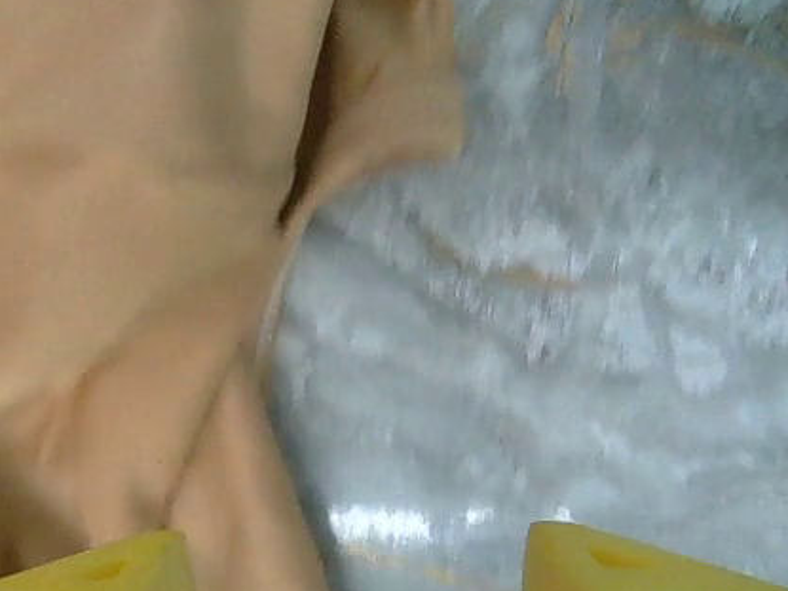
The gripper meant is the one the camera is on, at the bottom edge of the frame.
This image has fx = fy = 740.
Depth estimate for the shirt @ (25, 244), please. A rough figure will do. Spell it out.
thirteen centimetres
Can you confirm the jaws are lined up with the shirt @ (25, 244) to within 3 centimetres? Return a boolean.
false
